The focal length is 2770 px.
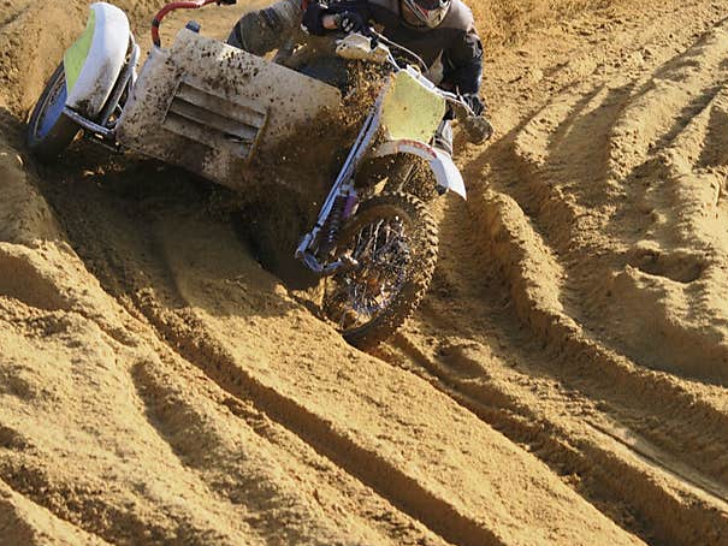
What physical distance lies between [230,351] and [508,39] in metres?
8.58

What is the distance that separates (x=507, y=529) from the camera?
10938mm

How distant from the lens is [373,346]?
13758mm

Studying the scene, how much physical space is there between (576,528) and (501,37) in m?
10.0

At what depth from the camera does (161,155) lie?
48.1ft

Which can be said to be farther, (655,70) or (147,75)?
(655,70)

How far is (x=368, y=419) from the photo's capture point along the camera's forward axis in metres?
12.2

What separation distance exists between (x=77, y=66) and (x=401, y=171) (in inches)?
76.4

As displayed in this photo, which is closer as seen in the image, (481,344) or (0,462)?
(0,462)

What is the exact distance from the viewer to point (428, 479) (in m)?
11.4

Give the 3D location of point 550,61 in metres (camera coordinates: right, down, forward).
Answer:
(1.36, -1.54, 20.17)

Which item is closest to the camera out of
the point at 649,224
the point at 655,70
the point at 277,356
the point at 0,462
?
the point at 0,462

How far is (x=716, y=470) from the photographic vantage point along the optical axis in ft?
39.8

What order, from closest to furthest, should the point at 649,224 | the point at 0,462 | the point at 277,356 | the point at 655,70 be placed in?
the point at 0,462 → the point at 277,356 → the point at 649,224 → the point at 655,70

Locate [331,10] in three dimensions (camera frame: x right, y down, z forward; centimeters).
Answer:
(-17, -141, 1483)

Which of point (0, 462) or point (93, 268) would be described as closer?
point (0, 462)

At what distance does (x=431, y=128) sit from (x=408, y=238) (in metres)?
0.74

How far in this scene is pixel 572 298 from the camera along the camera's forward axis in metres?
14.6

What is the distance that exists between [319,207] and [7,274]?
263 centimetres

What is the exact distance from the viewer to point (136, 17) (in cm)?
2065

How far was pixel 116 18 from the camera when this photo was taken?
15.3 m

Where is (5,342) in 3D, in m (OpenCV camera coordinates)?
(-1.53, 0.29, 11.82)

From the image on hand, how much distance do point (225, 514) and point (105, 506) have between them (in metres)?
0.48
